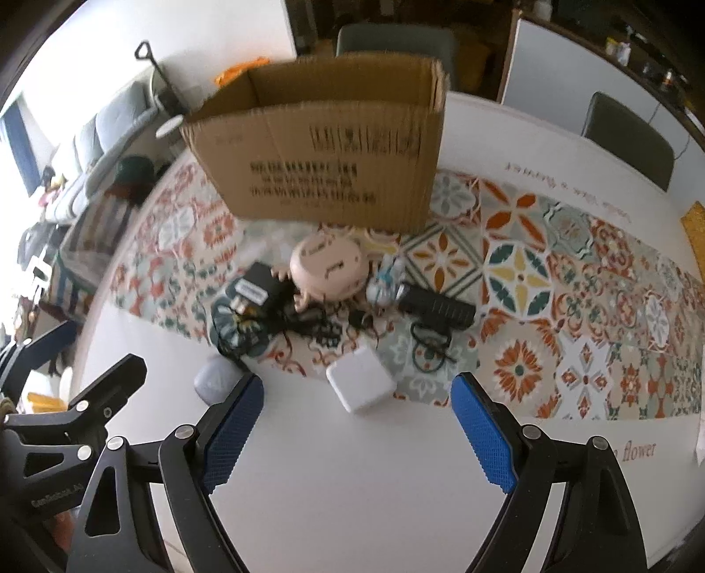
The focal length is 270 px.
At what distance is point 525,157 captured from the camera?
1.086ft

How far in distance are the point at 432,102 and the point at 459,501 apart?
386 millimetres

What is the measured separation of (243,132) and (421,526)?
0.366 m

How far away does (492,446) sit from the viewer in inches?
2.84

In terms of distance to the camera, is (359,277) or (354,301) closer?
(359,277)

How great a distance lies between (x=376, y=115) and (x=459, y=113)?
14.77 inches

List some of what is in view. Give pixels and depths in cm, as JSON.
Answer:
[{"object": "patterned runner", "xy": [573, 287], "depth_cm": 24.1}, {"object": "white square charger", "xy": [361, 381], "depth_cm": 20.0}, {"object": "pink round toy", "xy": [331, 267], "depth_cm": 23.1}, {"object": "open cardboard box", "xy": [326, 159], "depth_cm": 19.7}, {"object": "black power adapter", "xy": [256, 287], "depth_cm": 23.6}, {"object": "grey rounded gadget", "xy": [216, 379], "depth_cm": 20.9}]

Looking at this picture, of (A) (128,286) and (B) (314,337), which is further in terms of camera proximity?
(A) (128,286)

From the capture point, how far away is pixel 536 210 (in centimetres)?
28.6

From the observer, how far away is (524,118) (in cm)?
38.7

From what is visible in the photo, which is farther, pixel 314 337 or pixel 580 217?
pixel 580 217

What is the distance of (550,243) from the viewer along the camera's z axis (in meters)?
0.265

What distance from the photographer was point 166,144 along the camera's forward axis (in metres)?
1.046

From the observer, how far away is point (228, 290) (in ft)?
0.901

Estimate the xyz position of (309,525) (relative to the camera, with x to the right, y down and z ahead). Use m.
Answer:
(-0.042, 0.196, 0.178)

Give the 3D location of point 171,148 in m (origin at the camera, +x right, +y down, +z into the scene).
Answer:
(-1.052, -0.878, 1.086)

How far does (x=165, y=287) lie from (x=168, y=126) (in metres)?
1.416

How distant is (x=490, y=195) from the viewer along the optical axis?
0.982 ft
